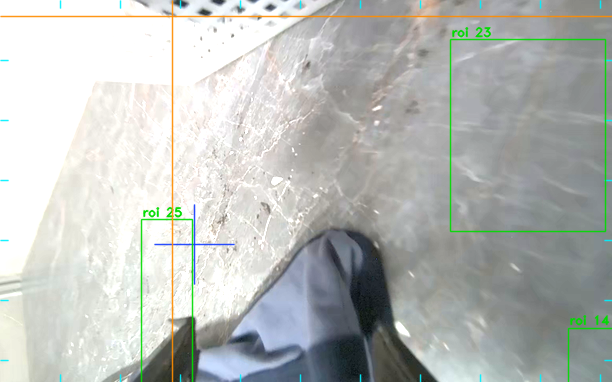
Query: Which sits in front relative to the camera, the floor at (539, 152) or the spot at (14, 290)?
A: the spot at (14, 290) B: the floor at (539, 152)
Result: B
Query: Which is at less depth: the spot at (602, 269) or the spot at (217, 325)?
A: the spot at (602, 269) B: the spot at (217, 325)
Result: A
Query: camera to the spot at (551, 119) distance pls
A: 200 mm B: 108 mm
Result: B
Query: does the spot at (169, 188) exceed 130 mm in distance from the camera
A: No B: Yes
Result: B
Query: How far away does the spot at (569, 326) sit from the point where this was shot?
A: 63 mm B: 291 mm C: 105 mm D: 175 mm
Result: C
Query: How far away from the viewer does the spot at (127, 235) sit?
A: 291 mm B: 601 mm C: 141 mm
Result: A
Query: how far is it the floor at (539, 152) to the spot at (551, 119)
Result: 12 mm.
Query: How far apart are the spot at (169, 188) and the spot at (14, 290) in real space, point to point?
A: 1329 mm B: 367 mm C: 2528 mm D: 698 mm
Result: D
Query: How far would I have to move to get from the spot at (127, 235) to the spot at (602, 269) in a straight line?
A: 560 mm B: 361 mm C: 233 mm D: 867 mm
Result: B
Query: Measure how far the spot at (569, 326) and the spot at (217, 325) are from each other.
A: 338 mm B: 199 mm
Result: B
